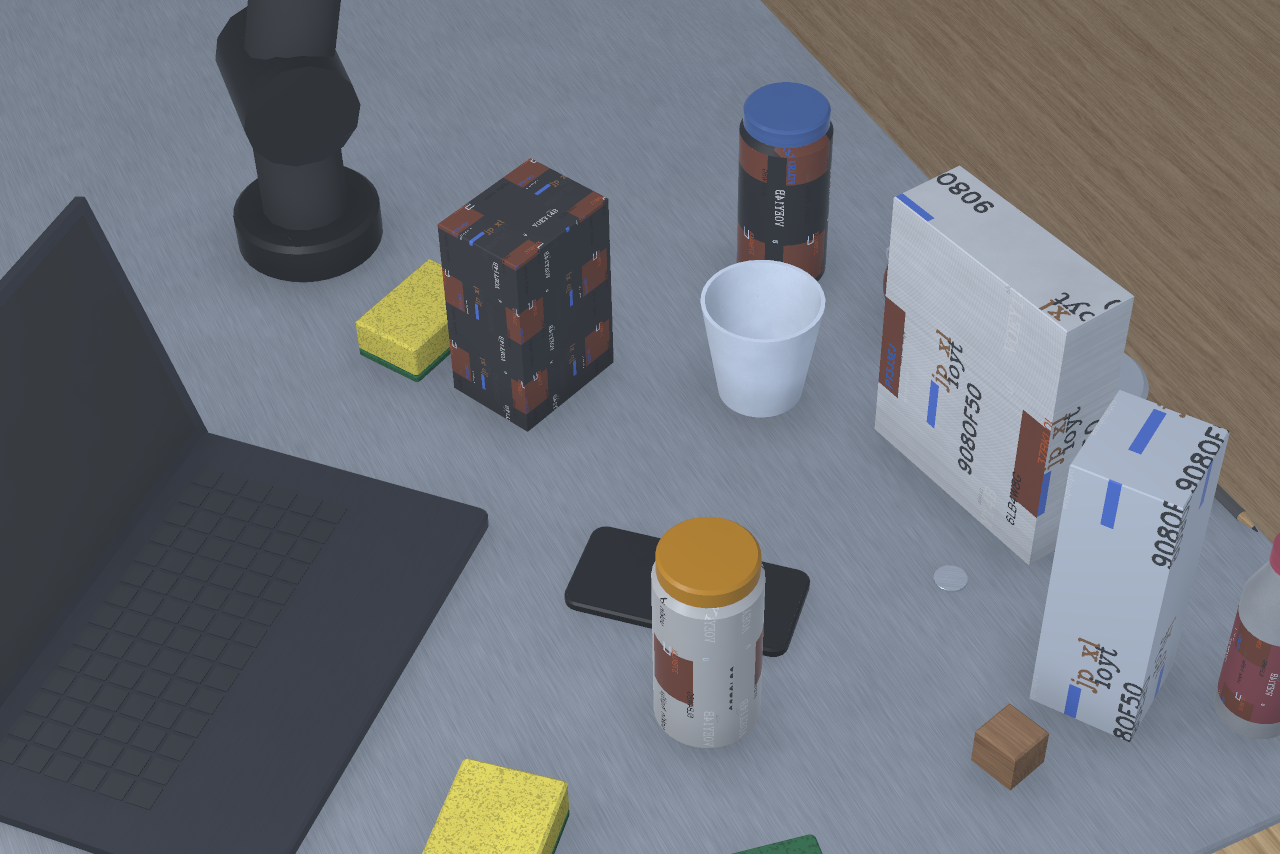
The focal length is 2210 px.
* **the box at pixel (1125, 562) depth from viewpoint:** 1.25 meters.
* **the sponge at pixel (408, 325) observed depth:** 1.58 meters.
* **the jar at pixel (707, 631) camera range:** 1.27 meters.
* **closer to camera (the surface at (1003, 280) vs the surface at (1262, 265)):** The surface at (1003, 280).
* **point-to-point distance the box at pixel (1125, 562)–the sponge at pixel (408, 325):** 0.57 meters.
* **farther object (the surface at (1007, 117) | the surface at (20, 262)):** The surface at (1007, 117).
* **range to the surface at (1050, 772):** 1.34 meters.
